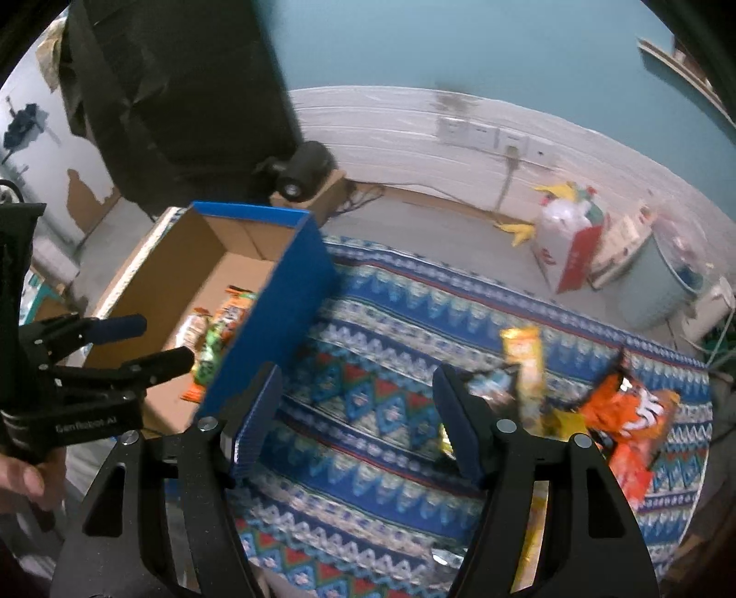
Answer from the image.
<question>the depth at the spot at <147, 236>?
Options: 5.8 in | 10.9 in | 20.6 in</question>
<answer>20.6 in</answer>
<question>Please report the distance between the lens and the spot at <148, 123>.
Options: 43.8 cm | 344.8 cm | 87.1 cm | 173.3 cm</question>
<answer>43.8 cm</answer>
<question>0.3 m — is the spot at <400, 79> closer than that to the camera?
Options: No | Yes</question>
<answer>No</answer>
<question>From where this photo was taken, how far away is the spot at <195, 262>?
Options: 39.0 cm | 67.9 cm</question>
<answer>39.0 cm</answer>
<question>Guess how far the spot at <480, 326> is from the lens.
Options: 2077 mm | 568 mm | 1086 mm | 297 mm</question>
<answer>297 mm</answer>
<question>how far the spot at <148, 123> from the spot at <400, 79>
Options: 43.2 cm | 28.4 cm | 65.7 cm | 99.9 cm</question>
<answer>65.7 cm</answer>
